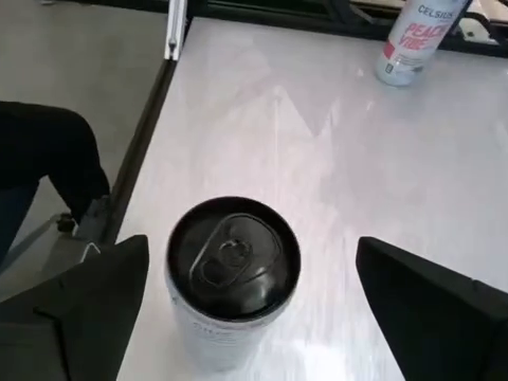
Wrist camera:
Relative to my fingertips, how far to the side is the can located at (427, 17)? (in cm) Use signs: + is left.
-22.3

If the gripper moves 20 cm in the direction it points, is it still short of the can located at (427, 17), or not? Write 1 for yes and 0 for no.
1

